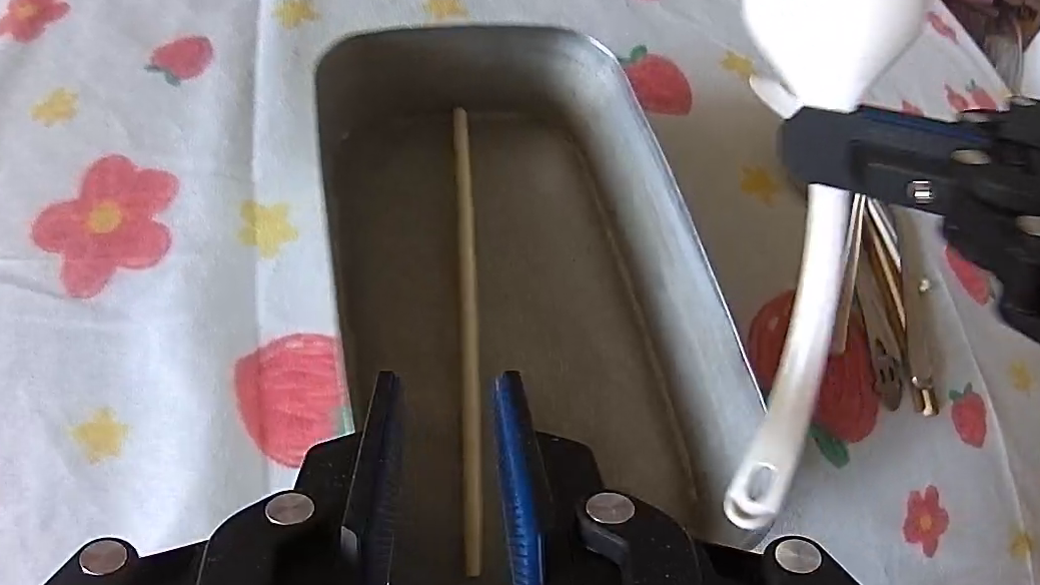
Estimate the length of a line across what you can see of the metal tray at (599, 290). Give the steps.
Actual size ≈ 13.1 cm
Opposite edges: (344, 351), (711, 272)
Size in pixels = sqrt((711 - 344)^2 + (351 - 272)^2) = 375 px
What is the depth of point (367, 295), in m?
0.230
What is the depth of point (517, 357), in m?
0.224
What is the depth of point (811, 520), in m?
0.199
